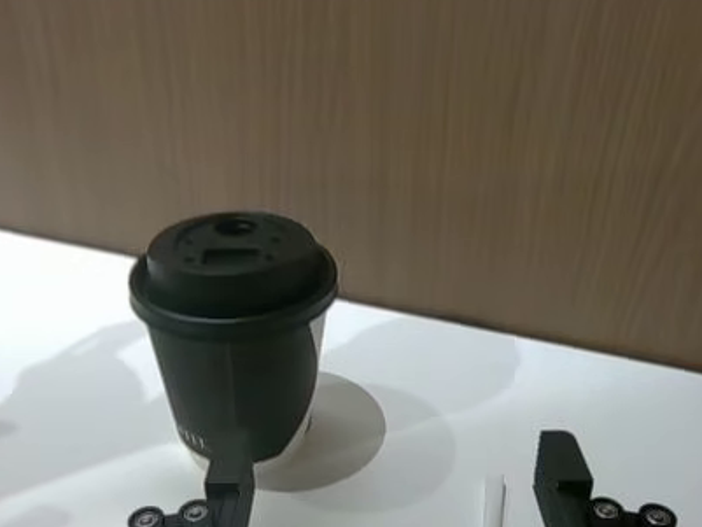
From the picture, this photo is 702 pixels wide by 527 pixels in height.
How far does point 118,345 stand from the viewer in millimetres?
444

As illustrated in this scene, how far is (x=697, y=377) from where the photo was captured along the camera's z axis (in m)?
0.407

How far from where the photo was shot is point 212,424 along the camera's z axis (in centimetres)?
29.7

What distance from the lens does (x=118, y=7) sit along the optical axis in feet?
1.427

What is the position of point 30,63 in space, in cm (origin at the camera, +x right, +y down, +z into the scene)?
(-21.7, -13.5, 47.4)

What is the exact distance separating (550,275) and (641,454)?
116 millimetres

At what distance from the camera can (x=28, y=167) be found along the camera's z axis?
0.513 metres

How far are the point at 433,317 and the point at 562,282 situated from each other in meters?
0.086

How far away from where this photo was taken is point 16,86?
1.595 ft

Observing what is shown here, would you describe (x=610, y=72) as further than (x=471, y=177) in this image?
No

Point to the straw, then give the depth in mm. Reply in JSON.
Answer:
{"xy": [489, 526], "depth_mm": 307}

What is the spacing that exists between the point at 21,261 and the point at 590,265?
1.350 feet

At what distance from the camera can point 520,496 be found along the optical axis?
0.323 metres

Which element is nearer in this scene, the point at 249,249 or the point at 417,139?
the point at 249,249

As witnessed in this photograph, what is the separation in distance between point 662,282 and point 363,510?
217mm

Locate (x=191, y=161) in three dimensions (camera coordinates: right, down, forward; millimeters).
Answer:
(-106, -67, 465)

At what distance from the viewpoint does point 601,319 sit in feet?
1.362

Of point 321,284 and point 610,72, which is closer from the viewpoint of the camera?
point 321,284
